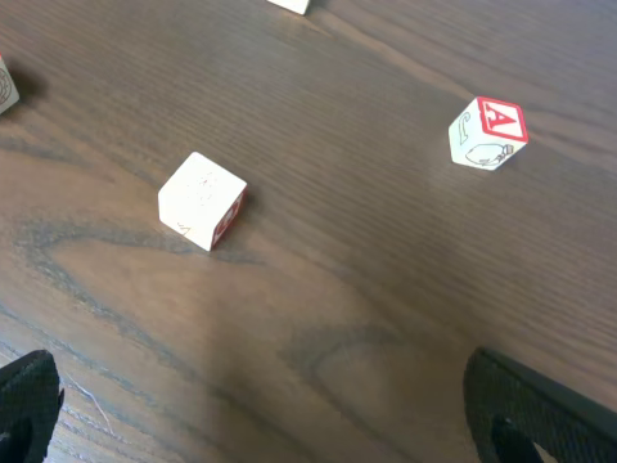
<question>Numbering the items starting from the image's left edge, which gets number 1, the pale cube at pixel [487, 130] or the white cube at pixel [202, 192]?</question>
<answer>the white cube</answer>
<question>Which way would a fan aimed from the pale cube at pixel [487, 130] at the white cube at pixel [202, 192] push the air, left or right as seen by the camera?</question>
<answer>left</answer>
